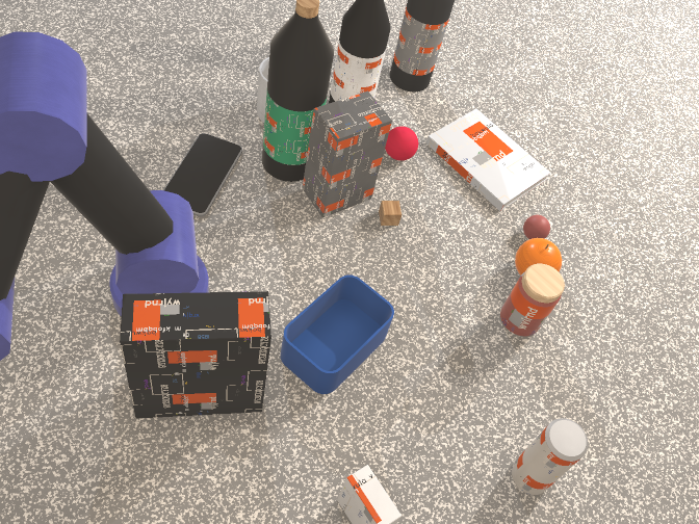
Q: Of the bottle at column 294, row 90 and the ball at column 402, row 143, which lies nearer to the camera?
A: The bottle
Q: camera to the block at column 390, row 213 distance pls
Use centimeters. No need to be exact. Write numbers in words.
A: One hundred eighteen centimetres
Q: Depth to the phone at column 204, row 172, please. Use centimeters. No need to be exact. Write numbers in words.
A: One hundred nineteen centimetres
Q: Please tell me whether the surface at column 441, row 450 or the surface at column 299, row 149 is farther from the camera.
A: The surface at column 299, row 149
